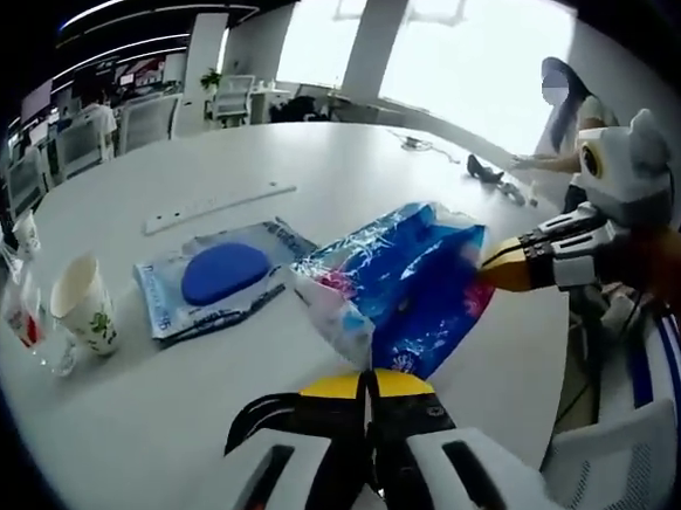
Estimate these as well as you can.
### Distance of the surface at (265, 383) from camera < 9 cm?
No.

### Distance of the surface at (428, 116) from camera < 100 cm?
No.

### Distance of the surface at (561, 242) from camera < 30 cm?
Yes.

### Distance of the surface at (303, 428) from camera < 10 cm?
Yes.

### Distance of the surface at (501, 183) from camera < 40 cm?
No.

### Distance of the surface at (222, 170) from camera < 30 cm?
No.

